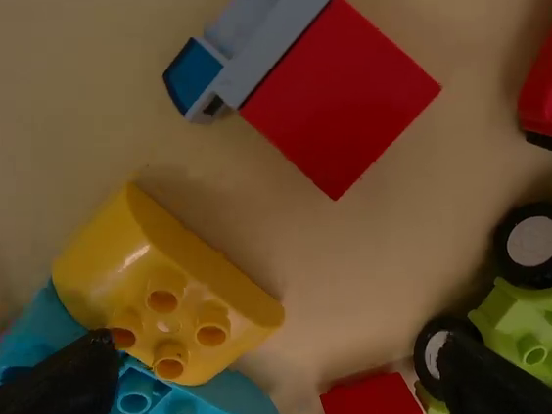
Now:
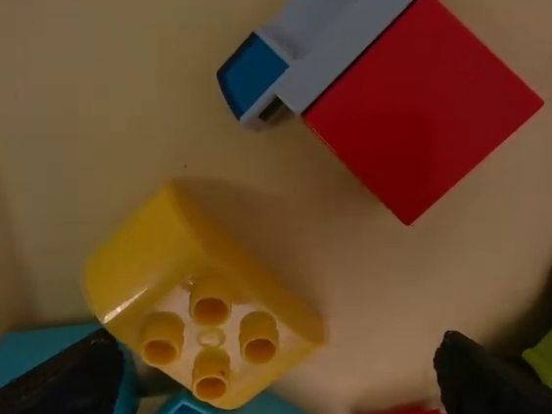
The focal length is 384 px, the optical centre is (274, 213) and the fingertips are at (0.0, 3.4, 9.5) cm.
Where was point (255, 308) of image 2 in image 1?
[205, 298]
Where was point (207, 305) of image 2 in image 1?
[160, 296]
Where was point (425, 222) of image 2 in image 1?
[361, 200]
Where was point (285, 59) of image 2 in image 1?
[220, 60]
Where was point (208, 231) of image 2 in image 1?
[162, 229]
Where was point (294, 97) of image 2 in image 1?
[230, 93]
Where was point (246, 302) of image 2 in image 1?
[196, 293]
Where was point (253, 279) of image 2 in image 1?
[203, 271]
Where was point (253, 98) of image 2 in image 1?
[194, 97]
